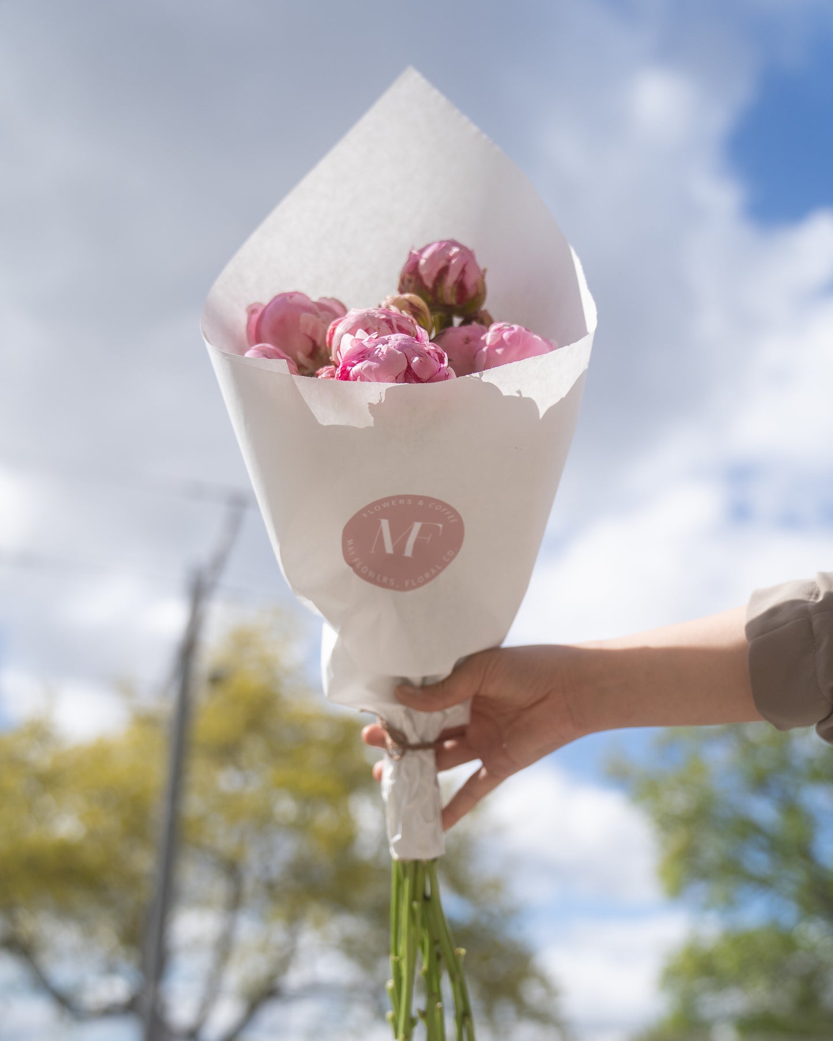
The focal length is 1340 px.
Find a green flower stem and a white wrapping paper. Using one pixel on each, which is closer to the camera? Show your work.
Green flower stem: at (394, 943), depth ≈ 94.1 cm
White wrapping paper: at (408, 451), depth ≈ 84.9 cm
Depths: 84.9 < 94.1
Answer: white wrapping paper
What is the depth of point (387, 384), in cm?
82.9
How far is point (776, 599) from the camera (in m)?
0.976
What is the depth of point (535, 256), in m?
1.018
